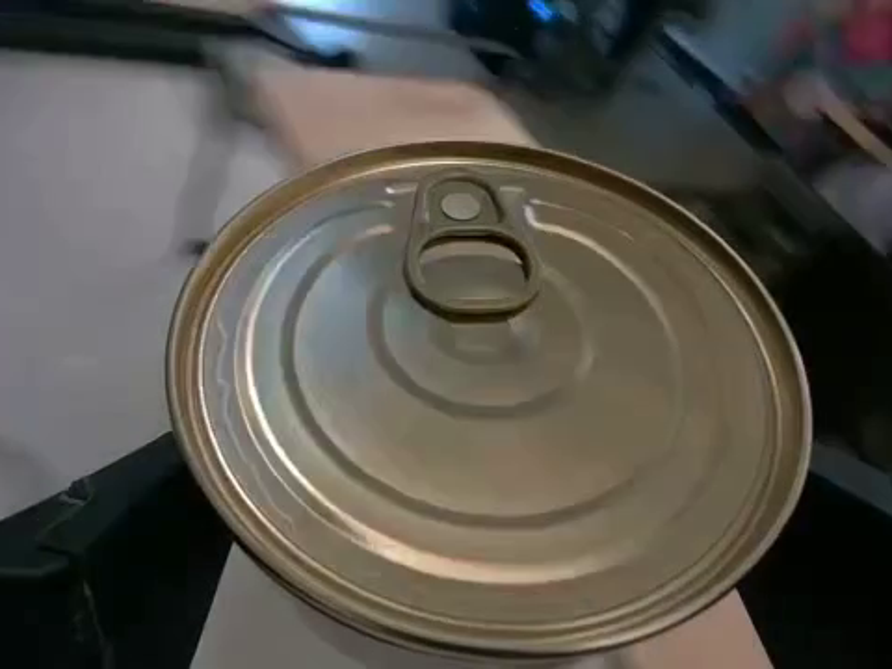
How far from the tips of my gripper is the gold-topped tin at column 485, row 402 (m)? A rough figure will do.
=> 0.03 m away.
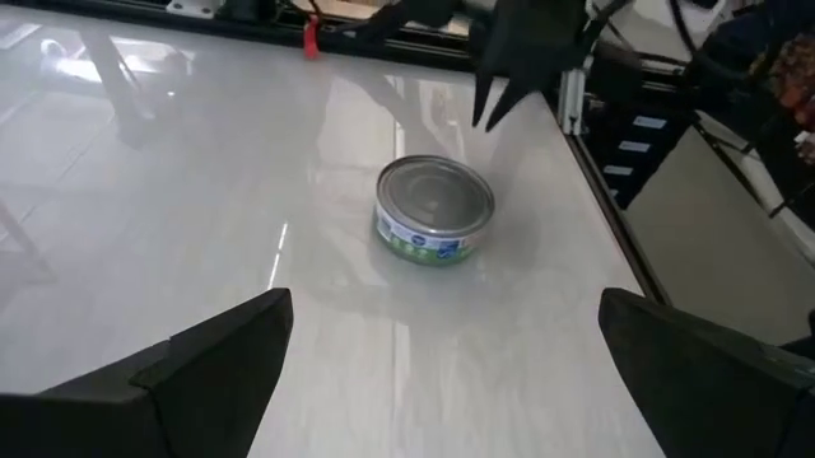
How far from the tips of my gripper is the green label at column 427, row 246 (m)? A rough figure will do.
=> 0.17 m away.
